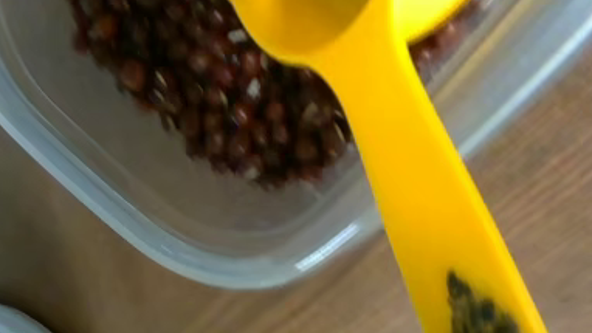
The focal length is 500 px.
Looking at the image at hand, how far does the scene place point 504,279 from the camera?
0.067 metres

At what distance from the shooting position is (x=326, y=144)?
0.398ft

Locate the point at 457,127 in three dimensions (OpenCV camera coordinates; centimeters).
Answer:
(2.6, -0.6, 8.1)

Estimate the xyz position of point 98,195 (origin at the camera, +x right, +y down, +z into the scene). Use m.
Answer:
(-0.049, 0.007, 0.122)

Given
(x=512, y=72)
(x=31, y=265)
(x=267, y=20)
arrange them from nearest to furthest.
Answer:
(x=512, y=72)
(x=267, y=20)
(x=31, y=265)

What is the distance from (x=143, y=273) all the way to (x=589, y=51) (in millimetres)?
204

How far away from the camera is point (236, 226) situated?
0.397 ft

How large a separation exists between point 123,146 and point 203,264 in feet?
0.128

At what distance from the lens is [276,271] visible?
0.356ft

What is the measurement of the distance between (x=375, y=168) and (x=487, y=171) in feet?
0.303

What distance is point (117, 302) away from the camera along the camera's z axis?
0.261m

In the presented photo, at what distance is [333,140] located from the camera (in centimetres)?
12.0

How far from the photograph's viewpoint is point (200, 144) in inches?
5.29

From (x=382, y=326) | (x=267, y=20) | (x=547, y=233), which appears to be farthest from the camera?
(x=382, y=326)

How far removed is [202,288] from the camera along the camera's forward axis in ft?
0.752

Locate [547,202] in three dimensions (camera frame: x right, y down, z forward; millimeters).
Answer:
(75, 11, 151)

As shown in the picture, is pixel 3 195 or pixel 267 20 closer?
pixel 267 20

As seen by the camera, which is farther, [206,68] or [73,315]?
[73,315]

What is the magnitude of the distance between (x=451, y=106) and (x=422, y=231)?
21mm

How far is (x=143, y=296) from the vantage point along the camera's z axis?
0.249 metres

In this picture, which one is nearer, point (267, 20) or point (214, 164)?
point (267, 20)

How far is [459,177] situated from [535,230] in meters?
0.104

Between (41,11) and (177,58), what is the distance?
37mm
